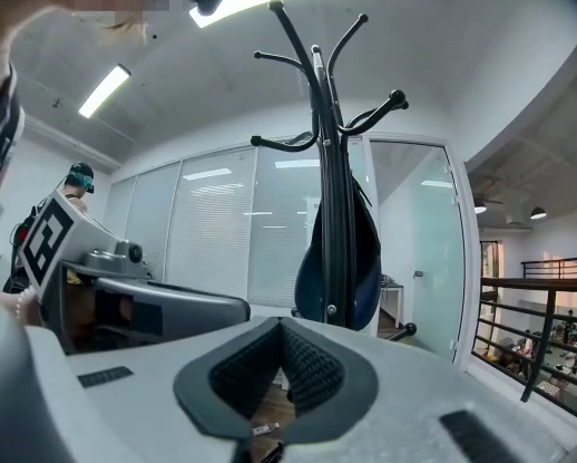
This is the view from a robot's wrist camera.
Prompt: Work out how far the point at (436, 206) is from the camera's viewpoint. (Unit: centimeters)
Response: About 159.9 cm.

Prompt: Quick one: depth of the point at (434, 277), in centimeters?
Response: About 157.7 cm.

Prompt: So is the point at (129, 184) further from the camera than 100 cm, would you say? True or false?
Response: True.

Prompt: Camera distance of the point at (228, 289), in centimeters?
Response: About 148.6 cm.

